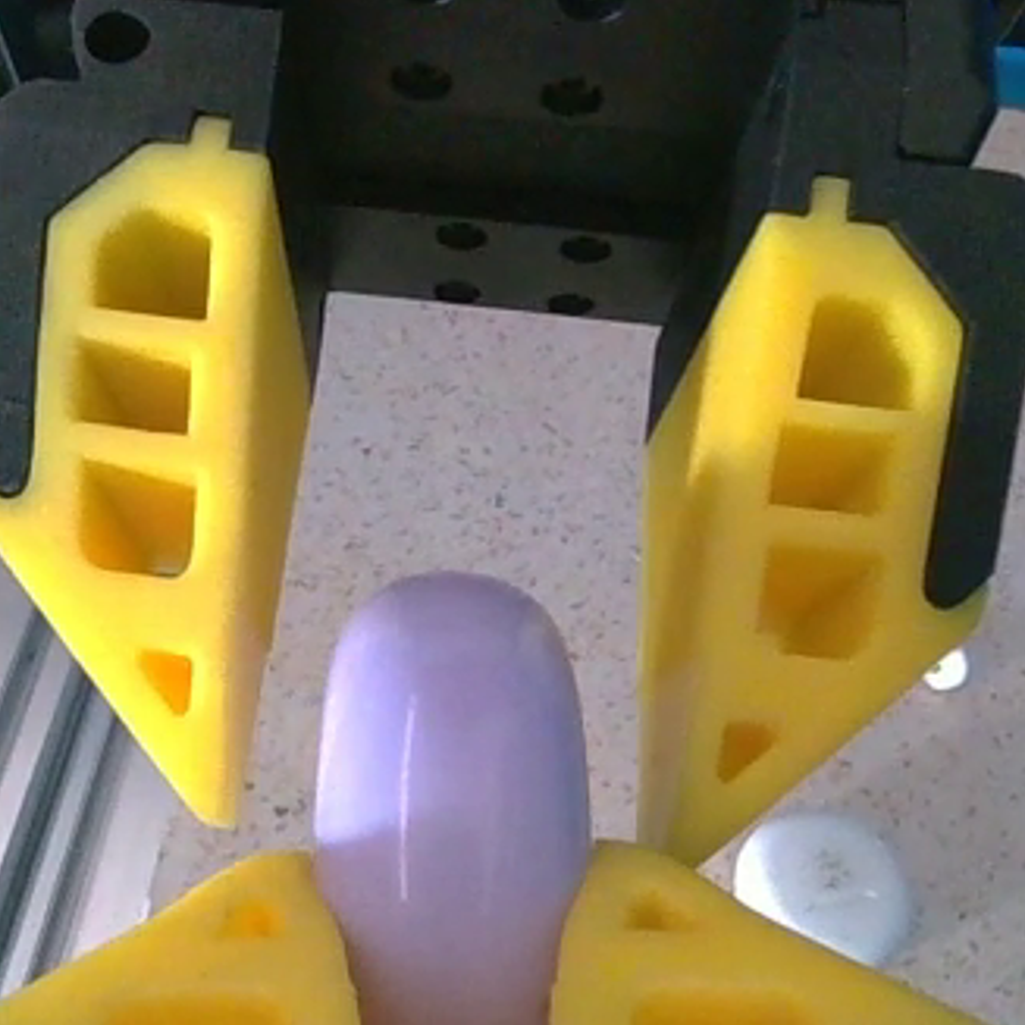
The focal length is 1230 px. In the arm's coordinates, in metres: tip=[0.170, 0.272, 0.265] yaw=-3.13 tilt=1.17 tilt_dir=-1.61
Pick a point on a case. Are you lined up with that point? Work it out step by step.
Case: pixel (443, 807)
Spot straight below the gripper: (458, 929)
Gap right in the image ≈ -0.003 m
Gap up in the image ≈ 0.002 m
Image right, in the arm's axes = (cos(yaw), sin(yaw)) = (cos(-3.13), sin(-3.13)) = (-1.000, -0.012)
Image up, in the arm's axes = (-sin(yaw), cos(yaw)) = (0.012, -1.000)
Move = gap right × image right + gap up × image up = -0.003 × (-1.000, -0.012) + 0.002 × (0.012, -1.000) = (0.003, -0.002) m
Target = tip + move = (0.170, 0.272) + (0.003, -0.002) = (0.173, 0.270) m
Length of the move = √(0.003² + (-0.002)²) = 0.004 m
Lined up (within 0.02 m)? 0.004 < 0.02, so yes
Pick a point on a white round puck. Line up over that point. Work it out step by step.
White round puck: pixel (822, 876)
Spot straight below the gripper: (458, 929)
Gap right in the image ≈ 0.131 m
Gap up in the image ≈ 0.103 m
Image right, in the arm's axes = (cos(yaw), sin(yaw)) = (cos(-3.13), sin(-3.13)) = (-1.000, -0.012)
Image up, in the arm's axes = (-sin(yaw), cos(yaw)) = (0.012, -1.000)
Move = gap right × image right + gap up × image up = 0.131 × (-1.000, -0.012) + 0.103 × (0.012, -1.000) = (-0.130, -0.105) m
Target = tip + move = (0.170, 0.272) + (-0.130, -0.105) = (0.040, 0.167) m
Length of the move = √((-0.130)² + (-0.105)²) = 0.167 m
Lined up before the move (within 0.02 m)? 0.167 ≥ 0.02, so no
